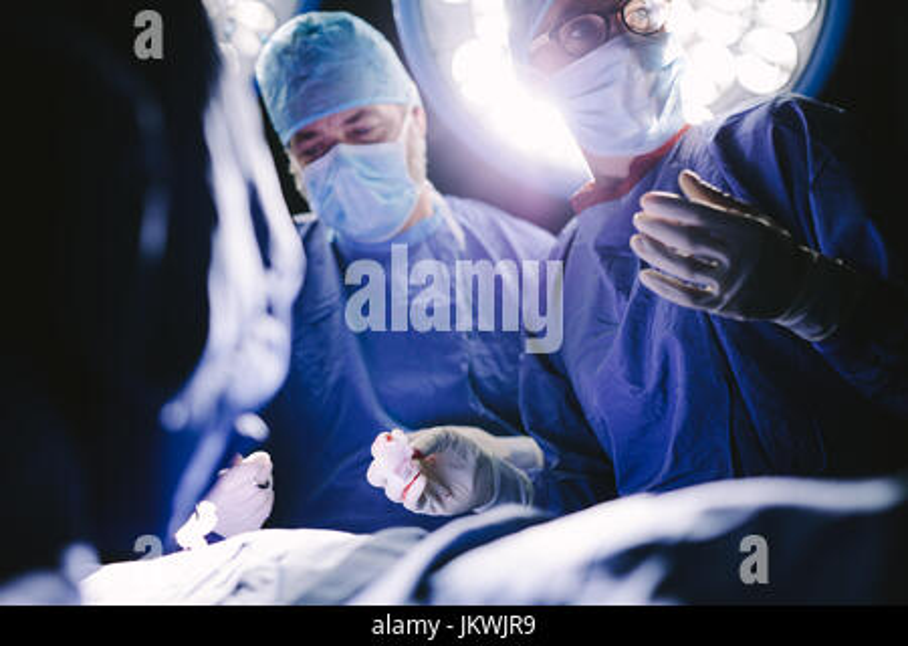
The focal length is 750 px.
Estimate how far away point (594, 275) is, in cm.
97.1
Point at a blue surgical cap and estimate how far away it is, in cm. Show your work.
Pixel: (327, 71)
Endpoints: (259, 79), (402, 63)
Size in pixels = sqrt((402 - 259)^2 + (79 - 63)^2) = 144 px
Physical size ≈ 20.5 cm
Depth = focal length * physical size / size in pixels = 750 * 20.5 / 144 = 106.8 cm
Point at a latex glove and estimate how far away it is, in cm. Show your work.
Pixel: (739, 263)
Endpoints: (634, 219), (850, 311)
Size in pixels = sqrt((850 - 634)^2 + (311 - 219)^2) = 235 px
Physical size ≈ 23.2 cm
Depth = focal length * physical size / size in pixels = 750 * 23.2 / 235 = 74.0 cm
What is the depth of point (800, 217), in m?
0.819
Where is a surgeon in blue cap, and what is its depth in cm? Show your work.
Pixel: (378, 279)
Endpoints: (354, 17), (402, 521)
Size in pixels = sqrt((402 - 354)^2 + (521 - 17)^2) = 506 px
Physical size ≈ 72.6 cm
Depth = focal length * physical size / size in pixels = 750 * 72.6 / 506 = 107.6 cm
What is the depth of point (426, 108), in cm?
112.0
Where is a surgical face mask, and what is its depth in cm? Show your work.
Pixel: (624, 95)
Endpoints: (570, 126), (683, 63)
Size in pixels = sqrt((683 - 570)^2 + (126 - 63)^2) = 129 px
Physical size ≈ 15.4 cm
Depth = focal length * physical size / size in pixels = 750 * 15.4 / 129 = 89.5 cm
